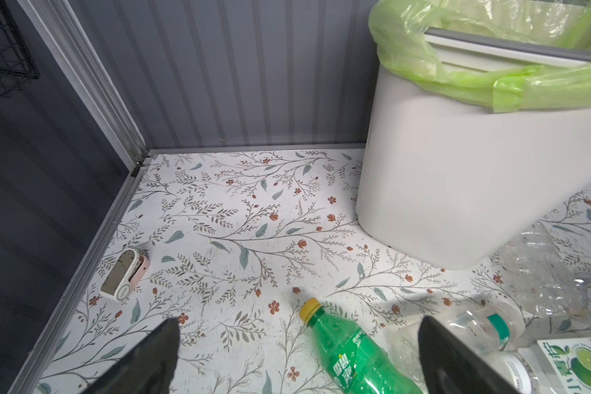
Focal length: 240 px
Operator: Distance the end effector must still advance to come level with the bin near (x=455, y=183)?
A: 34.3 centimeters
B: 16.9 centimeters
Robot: B
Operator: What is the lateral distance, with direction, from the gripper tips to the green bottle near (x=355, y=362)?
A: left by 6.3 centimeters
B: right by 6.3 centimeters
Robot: B
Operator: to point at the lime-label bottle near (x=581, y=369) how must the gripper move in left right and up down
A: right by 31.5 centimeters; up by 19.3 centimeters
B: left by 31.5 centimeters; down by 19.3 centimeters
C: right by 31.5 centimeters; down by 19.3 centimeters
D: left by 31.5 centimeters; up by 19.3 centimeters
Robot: C
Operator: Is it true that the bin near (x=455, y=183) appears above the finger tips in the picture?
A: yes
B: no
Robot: A
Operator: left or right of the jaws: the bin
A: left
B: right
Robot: B
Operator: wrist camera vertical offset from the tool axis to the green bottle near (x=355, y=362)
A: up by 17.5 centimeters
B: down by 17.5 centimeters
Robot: B
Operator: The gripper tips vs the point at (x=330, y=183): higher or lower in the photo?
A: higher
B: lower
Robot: B
